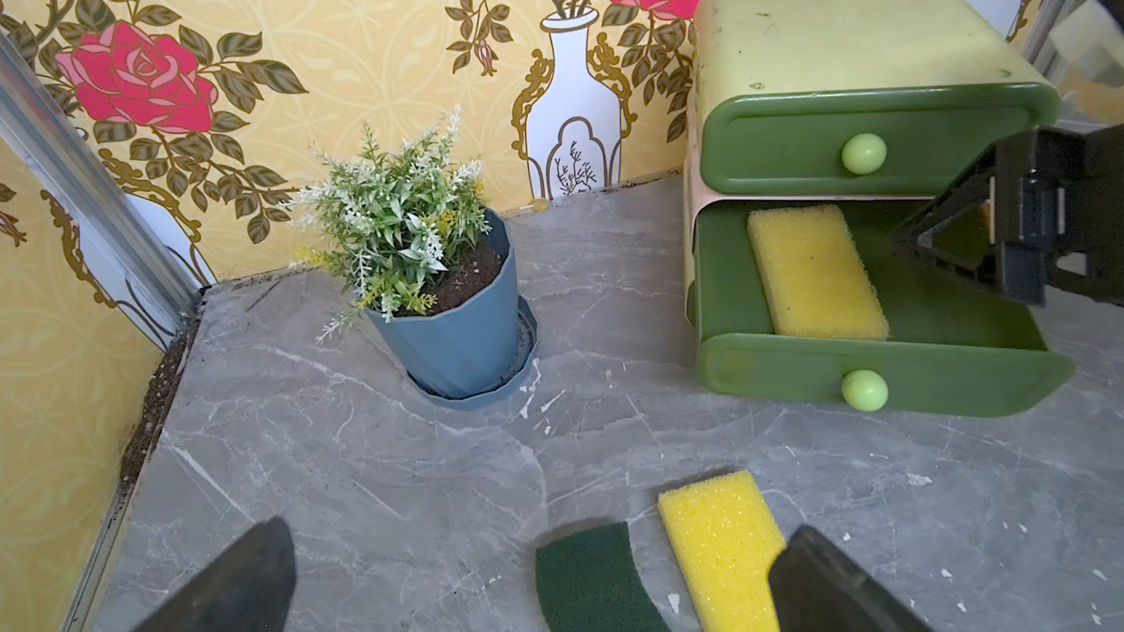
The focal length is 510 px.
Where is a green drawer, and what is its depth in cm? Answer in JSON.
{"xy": [773, 140], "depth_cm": 32.3}
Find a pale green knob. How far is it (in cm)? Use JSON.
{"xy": [863, 153], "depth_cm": 30.6}
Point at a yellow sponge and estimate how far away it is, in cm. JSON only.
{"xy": [728, 541], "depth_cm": 33.7}
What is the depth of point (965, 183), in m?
0.251
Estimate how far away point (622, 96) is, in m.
0.625
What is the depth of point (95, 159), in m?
0.527
